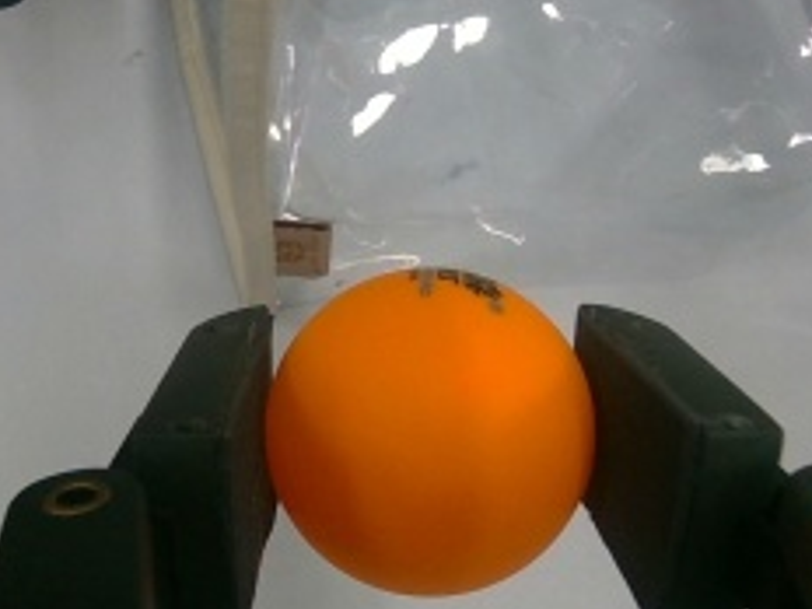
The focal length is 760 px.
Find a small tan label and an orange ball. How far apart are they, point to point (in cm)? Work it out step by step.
Small tan label: at (302, 236), depth ≈ 22.6 cm
Orange ball: at (428, 400), depth ≈ 9.0 cm
Gap in the image plane ≈ 5.3 cm
Depth gap = 22.6 - 9.0 = 13.6 cm
Distance = √(gap in the image plane² + depth gap²) = √(5.3² + 13.6²) = 14.6 cm
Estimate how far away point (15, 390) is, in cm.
27.4
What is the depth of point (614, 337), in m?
0.097
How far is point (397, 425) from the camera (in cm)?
9.0
